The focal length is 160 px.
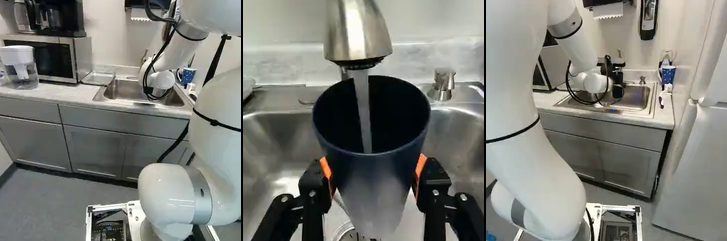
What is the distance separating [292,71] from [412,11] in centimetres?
32.3

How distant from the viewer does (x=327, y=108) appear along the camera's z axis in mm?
128

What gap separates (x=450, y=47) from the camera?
0.375 meters

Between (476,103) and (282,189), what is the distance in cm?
50.4

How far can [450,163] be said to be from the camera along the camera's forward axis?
1.236 feet

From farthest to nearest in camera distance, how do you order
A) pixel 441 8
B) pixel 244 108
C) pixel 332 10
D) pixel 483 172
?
pixel 244 108
pixel 441 8
pixel 483 172
pixel 332 10

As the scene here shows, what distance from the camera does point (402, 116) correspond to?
0.152 m

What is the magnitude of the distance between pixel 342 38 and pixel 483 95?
35.8 cm

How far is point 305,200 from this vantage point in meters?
0.119

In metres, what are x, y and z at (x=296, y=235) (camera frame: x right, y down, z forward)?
(-0.148, 0.256, 0.366)

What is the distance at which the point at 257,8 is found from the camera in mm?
373

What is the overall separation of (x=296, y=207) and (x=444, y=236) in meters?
0.099

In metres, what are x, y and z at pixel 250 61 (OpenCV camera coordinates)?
(-0.283, -0.149, 0.426)

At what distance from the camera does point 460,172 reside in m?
0.364

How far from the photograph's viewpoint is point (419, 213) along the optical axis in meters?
0.370

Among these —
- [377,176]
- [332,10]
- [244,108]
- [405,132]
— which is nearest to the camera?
[377,176]

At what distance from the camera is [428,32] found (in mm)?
382

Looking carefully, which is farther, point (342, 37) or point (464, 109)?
point (464, 109)

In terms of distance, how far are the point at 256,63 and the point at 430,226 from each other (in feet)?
1.644

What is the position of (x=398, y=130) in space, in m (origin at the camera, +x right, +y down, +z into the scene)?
(0.036, 0.010, 0.164)

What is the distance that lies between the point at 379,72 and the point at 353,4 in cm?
30.3

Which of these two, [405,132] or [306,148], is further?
[306,148]

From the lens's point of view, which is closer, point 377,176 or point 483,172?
point 377,176
